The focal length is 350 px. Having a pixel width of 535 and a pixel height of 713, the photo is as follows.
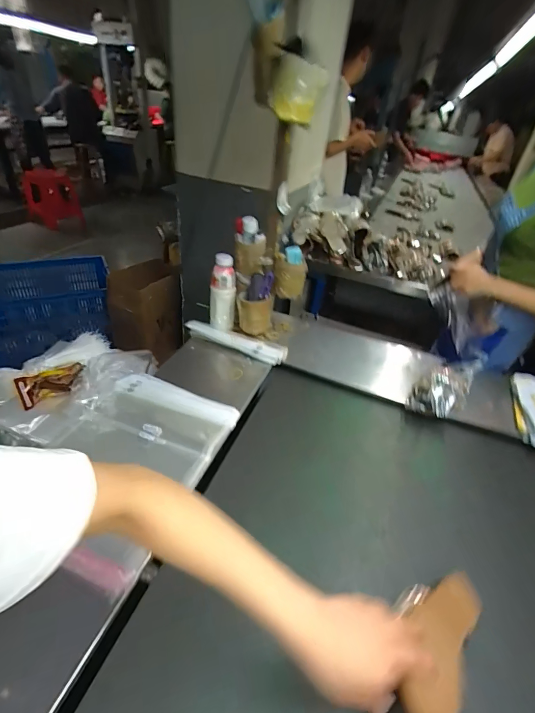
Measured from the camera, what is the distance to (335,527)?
0.806 meters

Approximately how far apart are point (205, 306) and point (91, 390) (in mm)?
1204

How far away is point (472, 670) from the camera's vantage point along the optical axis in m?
0.579

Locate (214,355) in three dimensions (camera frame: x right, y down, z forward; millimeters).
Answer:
(-138, -3, 926)

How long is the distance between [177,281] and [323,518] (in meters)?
1.397

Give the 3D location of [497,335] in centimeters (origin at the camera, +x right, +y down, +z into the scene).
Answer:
(66.9, -6.2, 103.3)

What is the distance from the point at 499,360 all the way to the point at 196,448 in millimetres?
931

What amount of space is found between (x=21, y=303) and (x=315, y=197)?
156.5 cm

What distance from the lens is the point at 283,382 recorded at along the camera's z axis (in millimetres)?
882

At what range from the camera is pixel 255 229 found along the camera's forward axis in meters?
0.861

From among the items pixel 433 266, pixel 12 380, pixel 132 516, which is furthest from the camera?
pixel 433 266

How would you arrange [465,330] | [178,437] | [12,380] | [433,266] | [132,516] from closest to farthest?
1. [132,516]
2. [178,437]
3. [12,380]
4. [465,330]
5. [433,266]

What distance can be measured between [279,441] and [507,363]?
73.8cm

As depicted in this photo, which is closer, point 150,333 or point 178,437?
point 178,437

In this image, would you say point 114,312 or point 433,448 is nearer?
point 433,448

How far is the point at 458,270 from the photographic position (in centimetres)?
101.3

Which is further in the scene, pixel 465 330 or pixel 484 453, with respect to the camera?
pixel 465 330

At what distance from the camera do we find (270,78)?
2.159 ft

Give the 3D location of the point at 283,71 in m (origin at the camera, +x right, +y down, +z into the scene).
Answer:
(0.028, -0.523, 0.649)

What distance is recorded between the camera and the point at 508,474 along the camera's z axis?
755 millimetres

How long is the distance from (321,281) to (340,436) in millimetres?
847

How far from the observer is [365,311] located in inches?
66.26

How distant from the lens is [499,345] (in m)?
1.045
